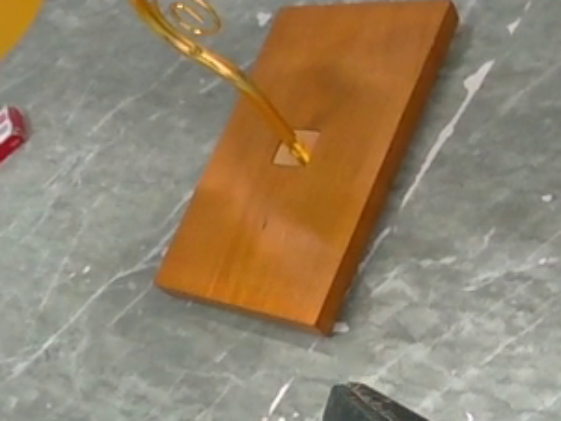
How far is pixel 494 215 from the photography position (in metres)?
0.450

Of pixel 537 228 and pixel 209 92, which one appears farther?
pixel 209 92

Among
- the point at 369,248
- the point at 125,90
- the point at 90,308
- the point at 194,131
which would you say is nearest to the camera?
the point at 369,248

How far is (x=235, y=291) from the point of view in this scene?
0.473 meters

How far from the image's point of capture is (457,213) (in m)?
0.459

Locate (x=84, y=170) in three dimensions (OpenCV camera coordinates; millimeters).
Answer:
(-153, -32, 622)

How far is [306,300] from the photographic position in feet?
1.469

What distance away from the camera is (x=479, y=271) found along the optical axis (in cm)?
43.6

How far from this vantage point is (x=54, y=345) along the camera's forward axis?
545mm

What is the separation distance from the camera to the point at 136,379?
0.498 metres

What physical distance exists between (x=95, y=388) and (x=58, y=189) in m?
0.185

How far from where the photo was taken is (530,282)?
0.422 meters

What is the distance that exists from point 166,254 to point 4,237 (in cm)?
19.0

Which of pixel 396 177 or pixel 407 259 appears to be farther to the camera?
pixel 396 177

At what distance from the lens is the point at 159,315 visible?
20.29 inches

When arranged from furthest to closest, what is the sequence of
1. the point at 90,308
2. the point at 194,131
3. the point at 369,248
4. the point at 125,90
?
the point at 125,90
the point at 194,131
the point at 90,308
the point at 369,248

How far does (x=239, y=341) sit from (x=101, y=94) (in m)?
0.277

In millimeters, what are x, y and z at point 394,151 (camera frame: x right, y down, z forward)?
(61, -32, 480)

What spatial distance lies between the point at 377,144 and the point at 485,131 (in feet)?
0.187

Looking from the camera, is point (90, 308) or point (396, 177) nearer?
point (396, 177)

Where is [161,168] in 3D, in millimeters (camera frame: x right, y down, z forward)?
(-87, -30, 582)

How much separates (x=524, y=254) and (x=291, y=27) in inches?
8.80

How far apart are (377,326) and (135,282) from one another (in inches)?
6.94
